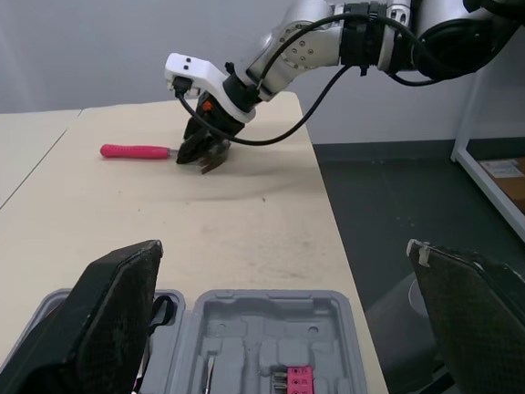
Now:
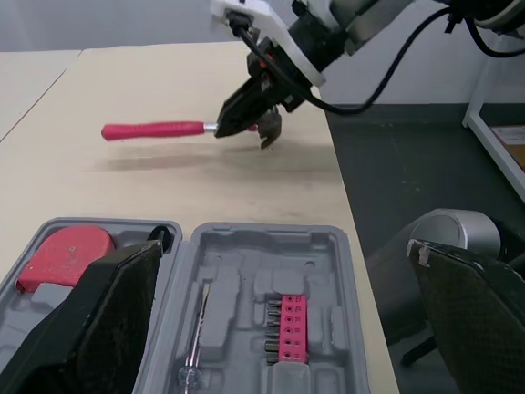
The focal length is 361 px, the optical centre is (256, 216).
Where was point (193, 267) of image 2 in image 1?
[197, 340]
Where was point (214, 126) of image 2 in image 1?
moved
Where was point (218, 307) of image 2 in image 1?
[224, 383]
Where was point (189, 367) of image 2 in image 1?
out of view
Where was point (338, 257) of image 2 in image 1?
[341, 323]
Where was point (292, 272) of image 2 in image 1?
[296, 341]
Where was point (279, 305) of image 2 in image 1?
[285, 379]
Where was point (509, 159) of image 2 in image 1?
[500, 192]
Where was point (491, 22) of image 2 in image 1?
moved
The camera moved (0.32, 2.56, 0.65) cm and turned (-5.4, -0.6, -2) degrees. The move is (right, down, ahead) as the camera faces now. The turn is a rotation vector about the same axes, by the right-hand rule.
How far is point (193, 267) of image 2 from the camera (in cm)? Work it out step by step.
Match in image 1: (197, 340)
Lens distortion: small
Corrected for the turn = (197, 340) rotated by (5.4, 0.6, 2) degrees = (199, 301)
Parallax in y = 301 - 267 = 34 px
Pixels from centre = 301 - 216 = 85 px
Depth = (focal length * move down - pixels from centre * move ahead) / parallax = (361 * 2.56 - 85 * 0.65) / 34 = (924.16 - 55.25) / 34 = 868.91 / 34 = 25.6 cm
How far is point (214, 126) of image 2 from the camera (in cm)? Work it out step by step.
Match in image 1: it moved, so can't triangulate
Depth by eye ~ 36.0 cm
